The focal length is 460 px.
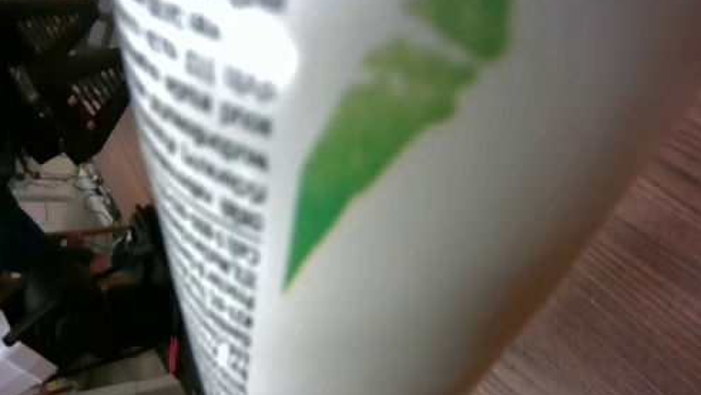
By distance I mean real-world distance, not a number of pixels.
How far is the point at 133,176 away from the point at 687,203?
0.601m

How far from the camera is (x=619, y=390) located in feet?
0.812

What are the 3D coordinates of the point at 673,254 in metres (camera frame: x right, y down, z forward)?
(0.158, 0.028, 0.238)

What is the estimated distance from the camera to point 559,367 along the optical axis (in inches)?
10.47

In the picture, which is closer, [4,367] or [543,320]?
[543,320]

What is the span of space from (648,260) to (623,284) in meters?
0.017

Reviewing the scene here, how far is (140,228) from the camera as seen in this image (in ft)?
1.748

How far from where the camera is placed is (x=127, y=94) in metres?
0.303

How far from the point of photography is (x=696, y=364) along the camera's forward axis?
0.230m

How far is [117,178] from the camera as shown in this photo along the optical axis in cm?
64.8

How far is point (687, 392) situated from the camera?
23.1cm

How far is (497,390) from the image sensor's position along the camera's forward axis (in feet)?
0.937

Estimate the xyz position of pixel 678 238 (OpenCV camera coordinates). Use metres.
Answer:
(0.160, 0.020, 0.237)

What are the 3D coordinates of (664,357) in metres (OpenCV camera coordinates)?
(0.154, 0.078, 0.237)

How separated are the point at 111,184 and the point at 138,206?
11.9cm

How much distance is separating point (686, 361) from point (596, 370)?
4.0 cm

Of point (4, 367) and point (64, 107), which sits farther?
point (4, 367)

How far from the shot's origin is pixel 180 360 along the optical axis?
44.9 centimetres

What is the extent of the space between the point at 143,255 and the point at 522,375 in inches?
16.36

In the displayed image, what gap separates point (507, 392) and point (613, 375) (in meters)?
0.059
